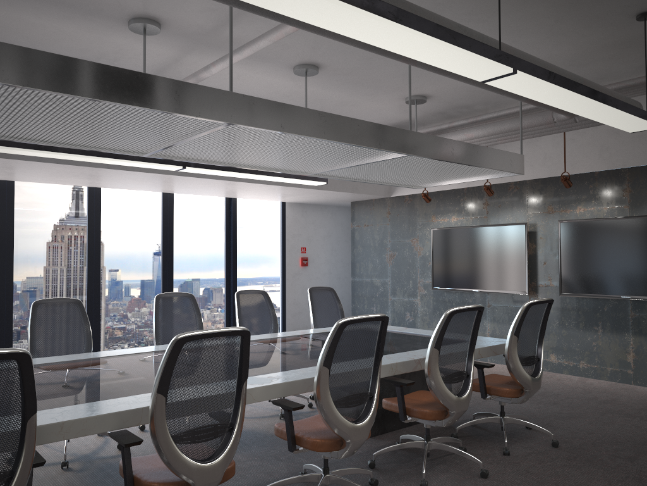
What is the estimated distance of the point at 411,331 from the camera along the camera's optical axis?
5589 millimetres

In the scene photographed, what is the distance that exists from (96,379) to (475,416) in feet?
10.4

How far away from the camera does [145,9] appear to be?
13.8ft

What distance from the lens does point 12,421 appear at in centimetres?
214

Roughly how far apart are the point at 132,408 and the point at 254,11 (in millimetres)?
2138

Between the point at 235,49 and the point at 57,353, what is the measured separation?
2846 mm

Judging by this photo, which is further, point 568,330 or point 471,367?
point 568,330

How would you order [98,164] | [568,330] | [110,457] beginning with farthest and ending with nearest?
[568,330] > [98,164] > [110,457]

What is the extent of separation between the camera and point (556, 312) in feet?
23.8

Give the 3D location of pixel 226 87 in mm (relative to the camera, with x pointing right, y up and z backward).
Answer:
(-1052, 1689, -6077)

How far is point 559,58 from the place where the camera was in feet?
17.3

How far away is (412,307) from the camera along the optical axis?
9.11 meters

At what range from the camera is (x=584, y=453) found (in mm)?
4232

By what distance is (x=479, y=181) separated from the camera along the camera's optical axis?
26.8 ft

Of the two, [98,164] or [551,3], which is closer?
[551,3]

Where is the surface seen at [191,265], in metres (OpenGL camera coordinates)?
(-2.18, -0.37, -9.26)

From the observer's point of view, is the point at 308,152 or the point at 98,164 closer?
the point at 308,152

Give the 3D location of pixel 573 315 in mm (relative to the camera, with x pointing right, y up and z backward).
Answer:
(3154, -913, -7072)

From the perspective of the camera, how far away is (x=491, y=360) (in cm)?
797

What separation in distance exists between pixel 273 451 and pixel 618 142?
535cm

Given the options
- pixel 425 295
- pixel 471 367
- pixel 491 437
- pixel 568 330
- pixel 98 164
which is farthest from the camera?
pixel 425 295

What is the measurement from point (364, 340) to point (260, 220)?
702 cm

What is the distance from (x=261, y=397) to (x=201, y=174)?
460 cm
